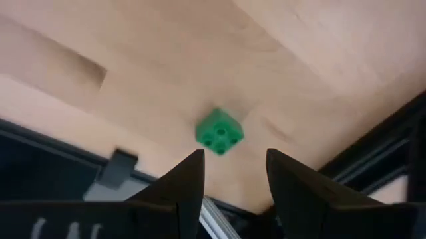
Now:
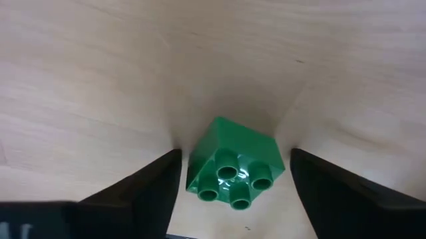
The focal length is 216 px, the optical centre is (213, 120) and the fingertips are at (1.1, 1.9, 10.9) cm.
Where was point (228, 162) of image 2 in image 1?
[222, 127]
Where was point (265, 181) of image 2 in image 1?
[235, 140]
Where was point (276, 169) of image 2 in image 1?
[241, 136]
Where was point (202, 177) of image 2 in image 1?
[205, 135]
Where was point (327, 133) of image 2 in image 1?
[264, 127]
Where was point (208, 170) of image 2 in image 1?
[208, 132]
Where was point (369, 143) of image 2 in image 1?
[282, 134]
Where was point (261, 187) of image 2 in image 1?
[232, 142]
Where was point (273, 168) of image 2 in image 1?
[239, 135]
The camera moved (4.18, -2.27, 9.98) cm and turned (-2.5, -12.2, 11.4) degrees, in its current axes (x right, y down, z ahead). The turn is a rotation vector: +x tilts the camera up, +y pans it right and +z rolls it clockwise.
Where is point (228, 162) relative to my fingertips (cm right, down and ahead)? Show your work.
Same point in image 1: (222, 127)
Lens distortion: small
With the camera's turn undone = (222, 127) rotated by (2.5, 12.2, -11.4) degrees = (269, 111)
Shift in y = 111 - 162 = -51 px
Pixels from centre = 111 - 120 = -9 px
Depth = (focal length * move down - pixels from centre * move ahead) / shift = (216 * (-2.27) - (-9) * 9.98) / (-51) = (-490.32 - (-89.82)) / (-51) = -400.5 / (-51) = 7.9 cm
Right of the camera = (x - centre x) * depth / focal length = (228 - 213) * 7.9 / 216 = 0.5 cm
Down from the camera = (y - centre y) * depth / focal length = (162 - 120) * 7.9 / 216 = 1.5 cm
From the fingertips = (right, down, depth) - fingertips = (0.5, 1.5, 7.9) - (1.1, 1.9, 10.9) = (-0.6, -0.4, -3.0) cm
Is that point where the fingertips would close? maybe
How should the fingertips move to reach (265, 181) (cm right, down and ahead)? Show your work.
Same point in image 1: (235, 140)
Lens distortion: small
With the camera's turn undone = (235, 140) rotated by (2.5, 12.2, -11.4) degrees = (286, 122)
Shift in y = 122 - 181 = -59 px
Pixels from centre = 122 - 120 = 2 px
Depth = (focal length * move down - pixels from centre * move ahead) / shift = (216 * (-2.27) - 2 * 9.98) / (-59) = (-490.32 - 19.96) / (-59) = -510.28 / (-59) = 8.6 cm
Right of the camera = (x - centre x) * depth / focal length = (265 - 213) * 8.6 / 216 = 2.1 cm
Down from the camera = (y - centre y) * depth / focal length = (181 - 120) * 8.6 / 216 = 2.4 cm
From the fingertips = (right, down, depth) - fingertips = (2.1, 2.4, 8.6) - (1.1, 1.9, 10.9) = (1.0, 0.5, -2.3) cm
Is that point where the fingertips would close? yes
